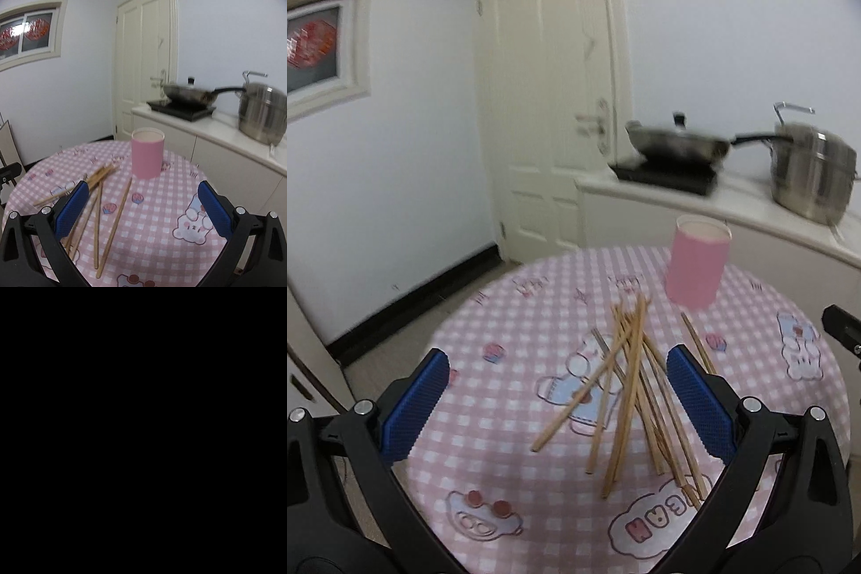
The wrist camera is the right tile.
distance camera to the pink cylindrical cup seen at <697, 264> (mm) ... 328
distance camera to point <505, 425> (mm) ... 236
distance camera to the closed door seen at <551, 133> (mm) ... 1195
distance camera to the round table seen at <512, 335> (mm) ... 339
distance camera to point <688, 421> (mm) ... 230
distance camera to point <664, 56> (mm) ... 714
